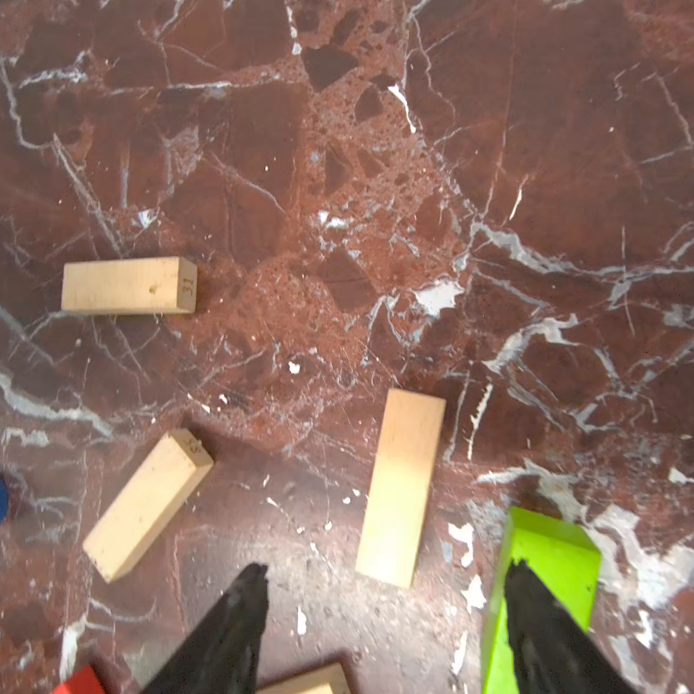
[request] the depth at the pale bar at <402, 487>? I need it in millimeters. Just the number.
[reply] 169
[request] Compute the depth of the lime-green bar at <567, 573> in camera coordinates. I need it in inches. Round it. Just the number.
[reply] 5
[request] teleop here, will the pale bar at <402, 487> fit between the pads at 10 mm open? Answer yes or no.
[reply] no
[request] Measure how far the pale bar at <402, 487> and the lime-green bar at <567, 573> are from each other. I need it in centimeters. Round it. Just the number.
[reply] 7
